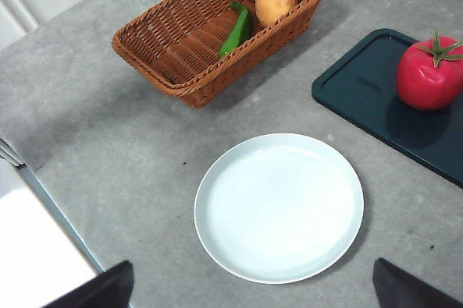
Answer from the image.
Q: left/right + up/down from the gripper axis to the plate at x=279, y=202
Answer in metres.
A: 0.030m right, 0.090m down.
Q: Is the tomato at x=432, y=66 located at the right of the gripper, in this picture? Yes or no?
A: Yes.
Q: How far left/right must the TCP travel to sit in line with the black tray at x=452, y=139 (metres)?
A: 0.226m right.
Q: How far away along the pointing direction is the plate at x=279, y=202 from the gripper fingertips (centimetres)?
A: About 26.3cm.
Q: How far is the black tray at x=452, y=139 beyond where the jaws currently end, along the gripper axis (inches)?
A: About 11.4in.
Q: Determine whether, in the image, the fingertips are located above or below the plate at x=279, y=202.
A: Below.
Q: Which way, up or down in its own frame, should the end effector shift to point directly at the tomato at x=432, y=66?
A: Up.
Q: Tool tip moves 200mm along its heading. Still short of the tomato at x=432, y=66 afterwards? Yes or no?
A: Yes.
